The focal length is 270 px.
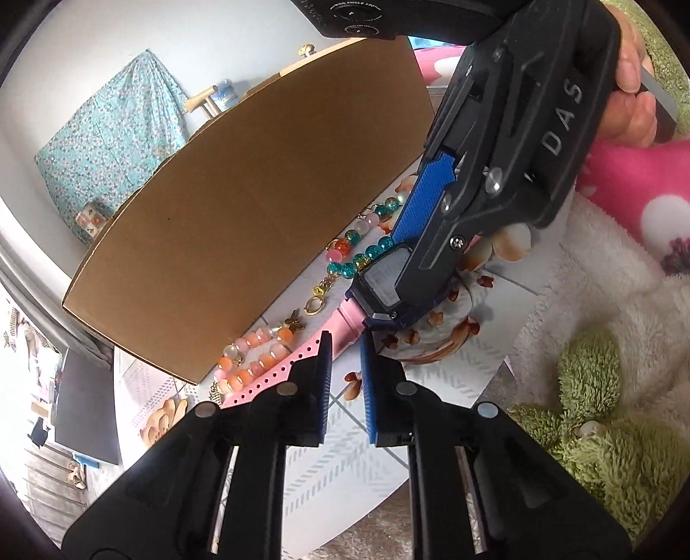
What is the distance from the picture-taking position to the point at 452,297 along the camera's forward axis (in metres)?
0.13

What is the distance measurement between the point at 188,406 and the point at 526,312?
23.4 centimetres

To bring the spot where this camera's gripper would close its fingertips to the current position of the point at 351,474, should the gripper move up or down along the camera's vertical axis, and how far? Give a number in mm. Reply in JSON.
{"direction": "down", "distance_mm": 59}

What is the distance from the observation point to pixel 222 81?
1370mm

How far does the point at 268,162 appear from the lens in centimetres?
14.4

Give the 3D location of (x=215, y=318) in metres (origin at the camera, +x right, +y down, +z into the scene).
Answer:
(-0.091, 0.030, 0.166)

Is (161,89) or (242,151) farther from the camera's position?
(161,89)

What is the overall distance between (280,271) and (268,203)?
50mm

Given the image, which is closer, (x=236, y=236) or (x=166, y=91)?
(x=236, y=236)

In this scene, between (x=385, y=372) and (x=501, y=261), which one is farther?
(x=501, y=261)

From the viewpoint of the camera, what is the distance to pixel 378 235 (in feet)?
0.60

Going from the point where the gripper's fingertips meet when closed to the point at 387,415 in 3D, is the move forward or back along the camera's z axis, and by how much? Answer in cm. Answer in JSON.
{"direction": "back", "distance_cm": 6.1}

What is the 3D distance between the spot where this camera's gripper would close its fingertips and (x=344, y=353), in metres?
0.01

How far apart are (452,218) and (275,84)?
125 mm

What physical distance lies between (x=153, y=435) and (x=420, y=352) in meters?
0.23

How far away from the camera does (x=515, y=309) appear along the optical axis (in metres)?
0.11

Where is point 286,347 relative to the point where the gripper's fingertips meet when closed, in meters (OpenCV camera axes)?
(-0.037, 0.010, 0.027)

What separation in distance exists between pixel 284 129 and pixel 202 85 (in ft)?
7.08

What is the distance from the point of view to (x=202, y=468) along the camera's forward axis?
4.5 centimetres

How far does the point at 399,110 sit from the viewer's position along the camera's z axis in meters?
0.19

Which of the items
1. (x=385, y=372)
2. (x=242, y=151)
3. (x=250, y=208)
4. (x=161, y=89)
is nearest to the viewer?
(x=385, y=372)

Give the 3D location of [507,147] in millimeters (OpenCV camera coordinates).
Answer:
(47, -37, 60)

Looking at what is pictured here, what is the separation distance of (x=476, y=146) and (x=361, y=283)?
83mm

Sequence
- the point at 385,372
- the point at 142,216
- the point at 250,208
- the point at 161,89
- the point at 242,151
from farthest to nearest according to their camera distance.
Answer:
1. the point at 161,89
2. the point at 250,208
3. the point at 242,151
4. the point at 142,216
5. the point at 385,372

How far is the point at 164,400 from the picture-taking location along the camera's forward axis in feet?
0.57

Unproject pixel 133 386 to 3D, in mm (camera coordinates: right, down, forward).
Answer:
(-235, 123, 202)

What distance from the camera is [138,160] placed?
138.1 centimetres
